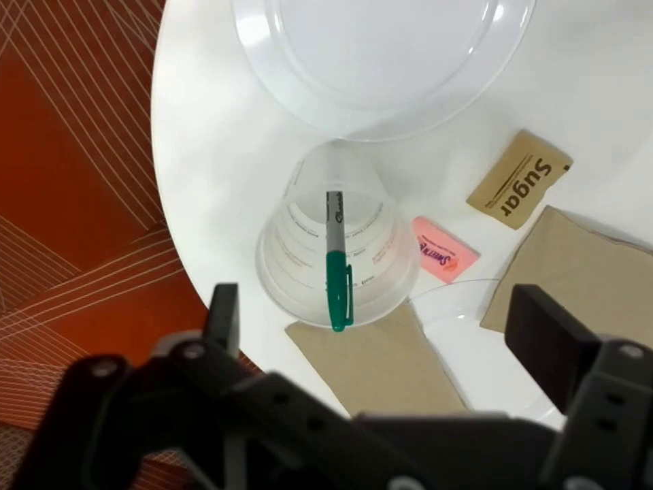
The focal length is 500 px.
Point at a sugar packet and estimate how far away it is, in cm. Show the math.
Pixel: (519, 178)
Edge pixels: (496, 163), (542, 198)
Size in the image = sqrt((542 - 496)^2 + (198 - 163)^2) = 58 px
True size: about 4.5 cm
Distance = focal length * true size / size in the image = 500 * 4.5 / 58 = 38.8 cm
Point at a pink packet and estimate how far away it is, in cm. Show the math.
Pixel: (444, 250)
Edge pixels: (425, 269), (449, 233)
Size in the image = sqrt((449 - 425)^2 + (269 - 233)^2) = 43 px
True size: about 3.6 cm
Distance = focal length * true size / size in the image = 500 * 3.6 / 43 = 41.9 cm
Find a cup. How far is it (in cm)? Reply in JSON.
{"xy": [285, 269], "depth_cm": 33.2}
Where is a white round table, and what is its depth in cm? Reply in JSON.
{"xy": [200, 170], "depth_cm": 39.3}
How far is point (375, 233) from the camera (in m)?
0.366
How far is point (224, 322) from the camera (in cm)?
13.0
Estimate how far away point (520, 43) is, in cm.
32.2
